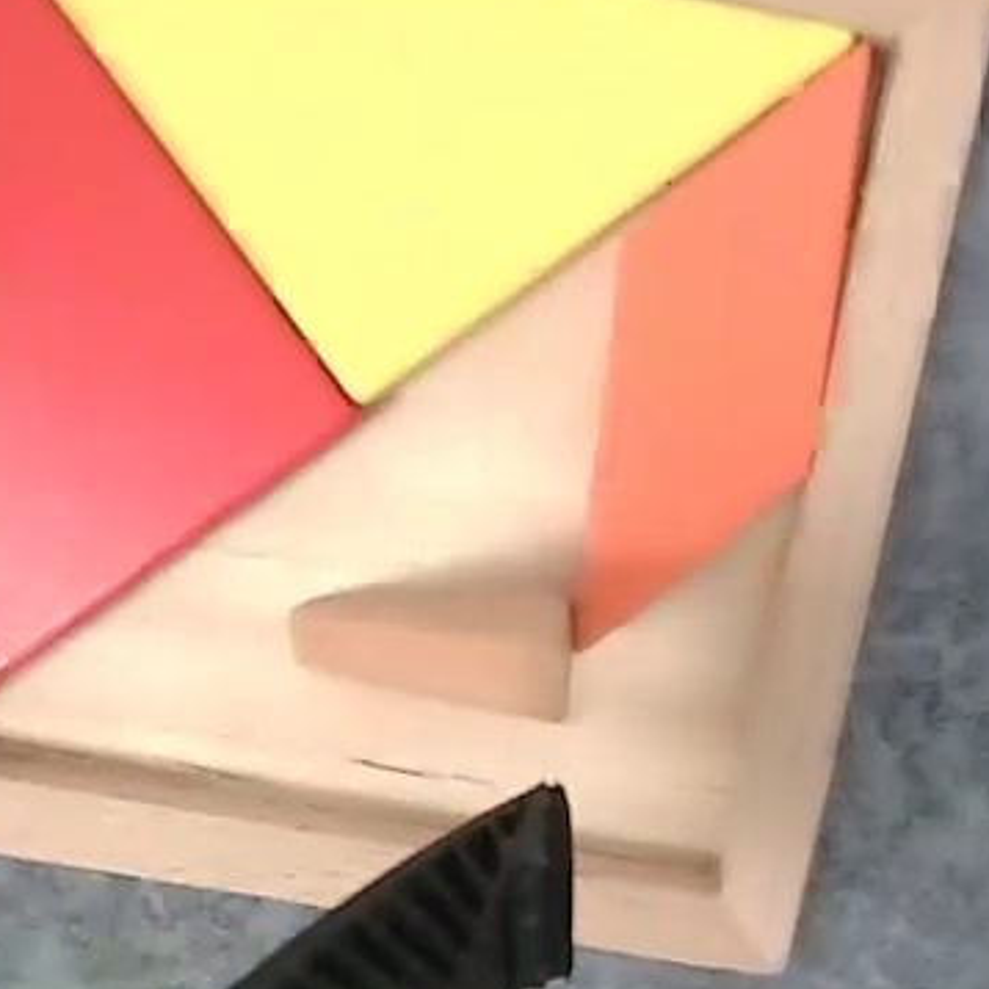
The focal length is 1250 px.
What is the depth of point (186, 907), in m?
0.163
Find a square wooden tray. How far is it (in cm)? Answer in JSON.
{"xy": [835, 658], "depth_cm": 15.4}
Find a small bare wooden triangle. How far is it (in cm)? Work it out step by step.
Location: (437, 642)
Opposite edges: (291, 642), (570, 642)
Size in the image = 570 - 291 = 279 px
True size ≈ 3.5 cm
Distance = focal length × true size / size in the image = 1250 × 3.5 / 279 = 15.7 cm
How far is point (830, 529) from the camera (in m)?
0.151
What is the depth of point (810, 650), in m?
0.154
